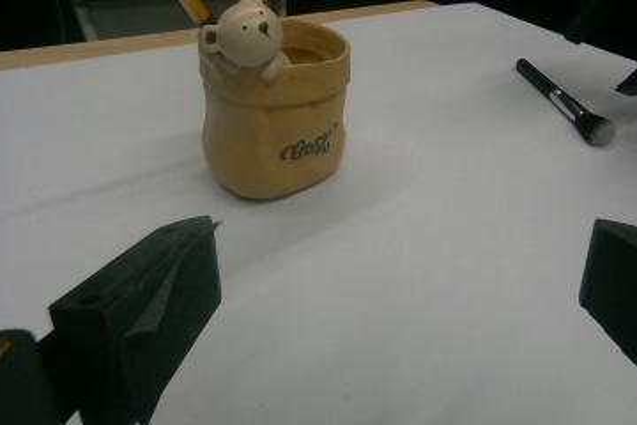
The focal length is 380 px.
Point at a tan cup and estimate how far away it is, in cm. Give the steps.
Pixel: (273, 133)
Edges: (206, 108), (342, 108)
Size in pixels = 342 − 206 = 136 px
Real size ≈ 7.1 cm
Distance from the camera = focal length × real size ÷ size in pixels = 380 × 7.1 ÷ 136 = 19.8 cm
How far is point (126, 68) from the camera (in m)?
0.324
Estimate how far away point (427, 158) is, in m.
0.272
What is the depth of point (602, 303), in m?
0.085
